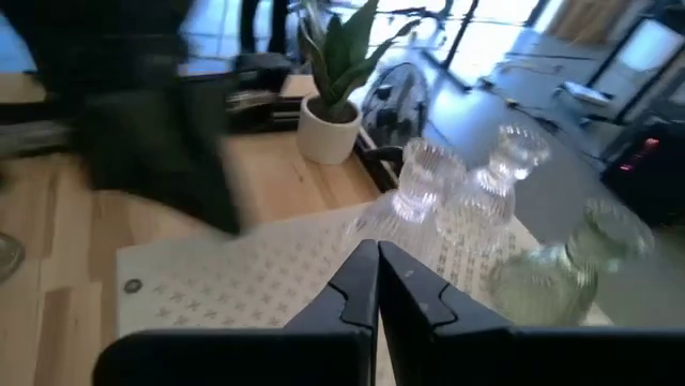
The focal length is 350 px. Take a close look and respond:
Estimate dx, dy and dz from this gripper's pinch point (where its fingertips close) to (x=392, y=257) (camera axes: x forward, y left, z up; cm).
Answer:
(-1.9, -0.1, 0.2)

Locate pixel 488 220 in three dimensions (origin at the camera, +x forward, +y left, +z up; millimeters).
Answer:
(278, -113, -21)

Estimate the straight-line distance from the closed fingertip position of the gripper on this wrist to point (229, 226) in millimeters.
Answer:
83

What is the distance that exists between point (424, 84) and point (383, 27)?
1.92 metres

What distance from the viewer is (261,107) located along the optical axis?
24.5 centimetres

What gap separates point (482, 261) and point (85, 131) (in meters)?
0.27

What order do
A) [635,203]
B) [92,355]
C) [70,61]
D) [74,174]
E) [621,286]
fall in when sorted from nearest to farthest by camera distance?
[70,61] < [92,355] < [74,174] < [621,286] < [635,203]

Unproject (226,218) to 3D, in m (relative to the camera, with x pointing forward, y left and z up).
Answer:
(0.161, 0.056, -0.011)

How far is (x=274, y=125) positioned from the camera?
57.7 cm

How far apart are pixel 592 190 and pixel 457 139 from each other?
96.4 centimetres

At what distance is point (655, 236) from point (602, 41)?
3.84 m

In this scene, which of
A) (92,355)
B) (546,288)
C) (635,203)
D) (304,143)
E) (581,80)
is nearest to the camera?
(546,288)

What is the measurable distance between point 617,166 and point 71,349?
3.01m

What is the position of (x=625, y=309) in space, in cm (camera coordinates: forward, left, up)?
(160.1, -129.9, -53.9)

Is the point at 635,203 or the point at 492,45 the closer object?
the point at 635,203

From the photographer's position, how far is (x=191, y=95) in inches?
6.71

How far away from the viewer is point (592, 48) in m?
4.81

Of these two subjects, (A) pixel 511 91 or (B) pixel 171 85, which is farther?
(A) pixel 511 91

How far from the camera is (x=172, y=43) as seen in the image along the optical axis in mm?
172

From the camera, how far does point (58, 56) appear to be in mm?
150

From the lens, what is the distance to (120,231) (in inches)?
15.33

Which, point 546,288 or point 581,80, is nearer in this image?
point 546,288

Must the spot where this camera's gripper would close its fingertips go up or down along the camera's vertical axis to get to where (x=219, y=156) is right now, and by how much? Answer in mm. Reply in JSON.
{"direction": "up", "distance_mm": 37}

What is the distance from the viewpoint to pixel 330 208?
0.49 meters

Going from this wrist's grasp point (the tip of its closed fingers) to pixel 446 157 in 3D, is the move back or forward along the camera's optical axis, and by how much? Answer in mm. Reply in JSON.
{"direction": "forward", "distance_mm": 105}

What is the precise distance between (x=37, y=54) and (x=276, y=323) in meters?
0.18

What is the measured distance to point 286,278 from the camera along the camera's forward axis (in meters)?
0.23
